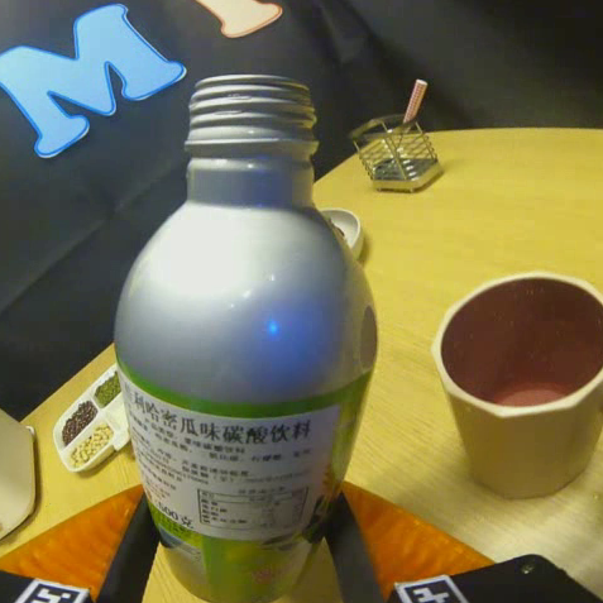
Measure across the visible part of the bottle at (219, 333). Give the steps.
Actual span ~ 5.5 cm
Edge pixels: (118, 308), (371, 371)
Span in pixels = sqrt((371 - 118)**2 + (371 - 308)**2) = 261 px
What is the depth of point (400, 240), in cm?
45.1
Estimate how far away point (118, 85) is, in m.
0.621
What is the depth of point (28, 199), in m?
0.596
